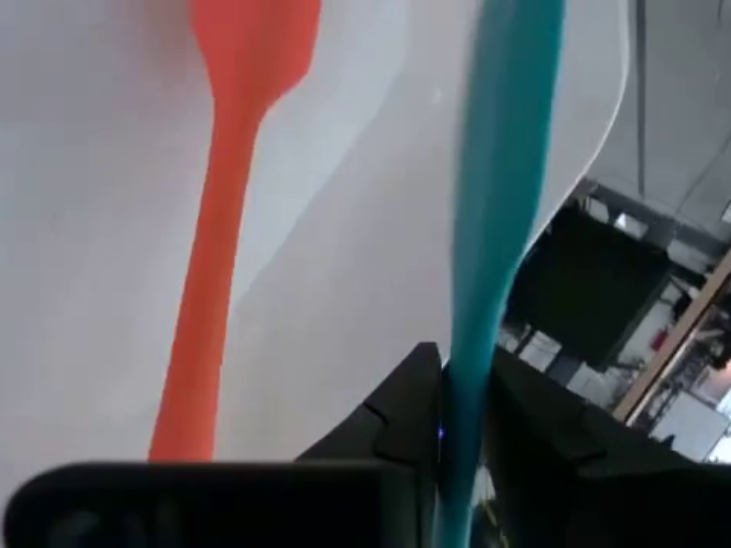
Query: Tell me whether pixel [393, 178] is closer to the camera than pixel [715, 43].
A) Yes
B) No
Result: A
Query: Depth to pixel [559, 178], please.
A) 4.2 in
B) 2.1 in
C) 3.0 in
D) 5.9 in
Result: D
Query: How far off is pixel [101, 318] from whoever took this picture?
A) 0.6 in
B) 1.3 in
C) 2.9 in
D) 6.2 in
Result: D
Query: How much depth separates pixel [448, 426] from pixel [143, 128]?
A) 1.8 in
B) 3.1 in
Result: A
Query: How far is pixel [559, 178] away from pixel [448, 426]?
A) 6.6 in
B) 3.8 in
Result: B
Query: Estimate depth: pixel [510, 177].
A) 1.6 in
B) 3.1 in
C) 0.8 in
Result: B
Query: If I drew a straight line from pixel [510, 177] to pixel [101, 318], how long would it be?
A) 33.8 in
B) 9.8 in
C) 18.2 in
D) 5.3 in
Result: D
